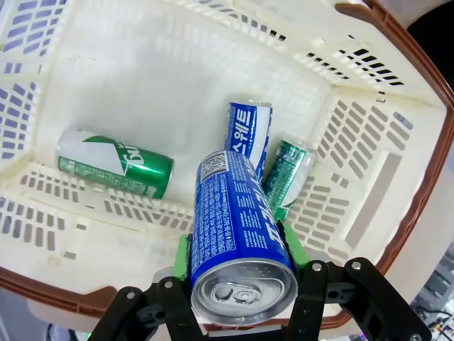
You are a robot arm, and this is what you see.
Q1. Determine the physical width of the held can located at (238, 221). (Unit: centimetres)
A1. 4.6 centimetres

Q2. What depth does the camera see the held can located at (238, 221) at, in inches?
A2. Estimated at 5.0 inches.

